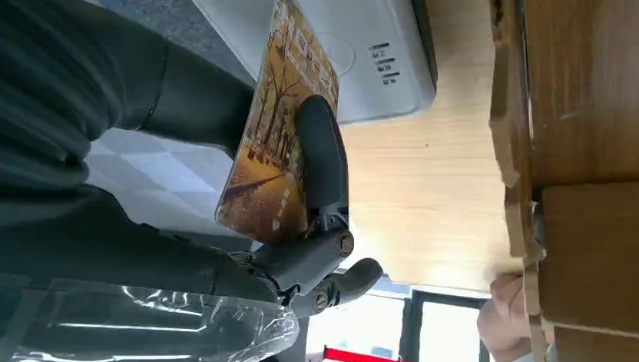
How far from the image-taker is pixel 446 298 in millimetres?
3225

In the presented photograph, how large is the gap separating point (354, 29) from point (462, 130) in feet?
0.353

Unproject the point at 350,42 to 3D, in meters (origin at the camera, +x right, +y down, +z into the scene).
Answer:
(0.015, -0.065, 0.156)

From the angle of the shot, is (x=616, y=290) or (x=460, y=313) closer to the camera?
(x=616, y=290)

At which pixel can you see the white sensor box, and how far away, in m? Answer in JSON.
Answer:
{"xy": [355, 58], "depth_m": 0.163}

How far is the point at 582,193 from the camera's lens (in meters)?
0.125

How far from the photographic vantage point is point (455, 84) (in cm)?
18.5

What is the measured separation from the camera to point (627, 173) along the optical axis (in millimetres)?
122

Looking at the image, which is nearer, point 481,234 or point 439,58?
point 439,58

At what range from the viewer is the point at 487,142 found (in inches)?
8.66

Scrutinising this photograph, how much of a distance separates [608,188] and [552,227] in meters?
0.025

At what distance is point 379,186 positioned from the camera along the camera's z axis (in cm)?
31.2

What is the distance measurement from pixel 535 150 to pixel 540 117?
1.4cm

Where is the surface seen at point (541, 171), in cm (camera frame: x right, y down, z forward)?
(9.0, -0.4, 13.3)

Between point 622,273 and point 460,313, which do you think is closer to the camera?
point 622,273

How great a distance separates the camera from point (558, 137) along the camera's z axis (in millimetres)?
122

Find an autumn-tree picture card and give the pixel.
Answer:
(274, 143)

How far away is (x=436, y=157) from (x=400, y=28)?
0.126 metres

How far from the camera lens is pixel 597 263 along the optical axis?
111 mm
